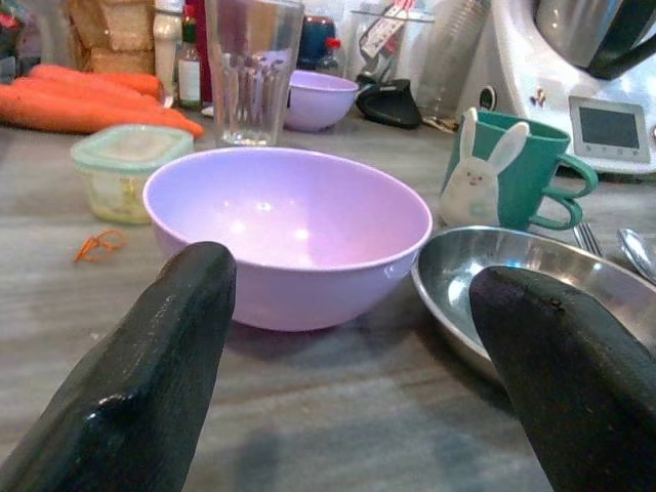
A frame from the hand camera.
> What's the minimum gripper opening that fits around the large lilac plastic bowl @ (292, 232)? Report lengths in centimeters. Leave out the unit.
12.0
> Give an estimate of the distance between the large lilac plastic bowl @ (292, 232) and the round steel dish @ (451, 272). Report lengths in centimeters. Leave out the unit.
10.1
